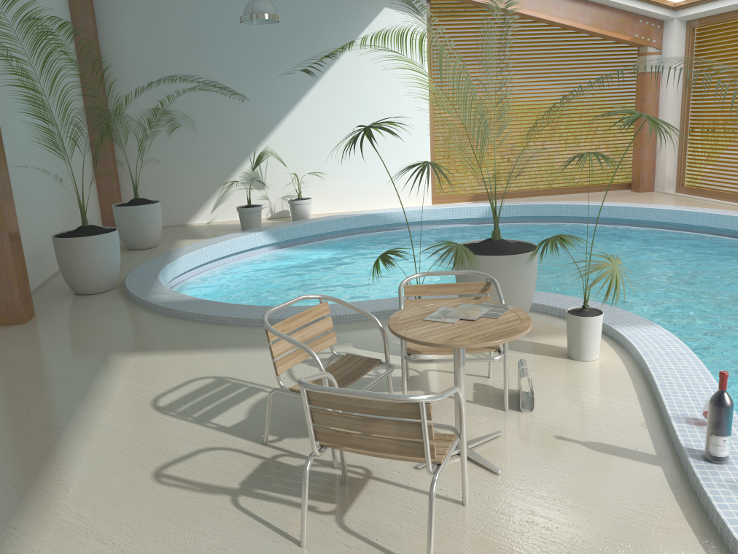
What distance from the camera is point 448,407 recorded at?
3.86m

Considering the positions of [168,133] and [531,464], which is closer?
[531,464]

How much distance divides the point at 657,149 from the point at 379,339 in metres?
9.27

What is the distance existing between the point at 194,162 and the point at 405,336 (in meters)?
8.88

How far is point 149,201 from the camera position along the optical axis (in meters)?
9.28

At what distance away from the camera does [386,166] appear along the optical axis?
11.6 m

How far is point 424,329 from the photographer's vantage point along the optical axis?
3073mm

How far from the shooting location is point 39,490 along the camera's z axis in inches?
126

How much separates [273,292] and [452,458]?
464 centimetres

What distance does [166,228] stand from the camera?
1096 cm

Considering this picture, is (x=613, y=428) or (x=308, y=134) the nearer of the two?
(x=613, y=428)

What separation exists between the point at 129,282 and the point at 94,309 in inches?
29.8

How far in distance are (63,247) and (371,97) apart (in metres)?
6.29

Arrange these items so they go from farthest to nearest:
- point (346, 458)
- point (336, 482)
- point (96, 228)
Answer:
point (96, 228)
point (346, 458)
point (336, 482)

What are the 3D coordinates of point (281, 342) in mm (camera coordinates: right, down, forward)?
(-462, 348, 3432)

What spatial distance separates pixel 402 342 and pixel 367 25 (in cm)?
863

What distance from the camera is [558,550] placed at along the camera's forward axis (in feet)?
8.46

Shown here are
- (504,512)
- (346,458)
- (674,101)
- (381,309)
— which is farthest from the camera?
(674,101)

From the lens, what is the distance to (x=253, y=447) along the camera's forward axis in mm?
3520

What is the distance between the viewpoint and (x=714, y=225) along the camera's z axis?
9.35 m

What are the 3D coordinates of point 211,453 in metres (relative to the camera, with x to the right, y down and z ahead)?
(-0.84, 0.95, 3.47)

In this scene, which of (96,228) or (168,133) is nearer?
(96,228)

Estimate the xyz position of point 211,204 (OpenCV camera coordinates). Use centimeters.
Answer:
(-272, -126, 1121)
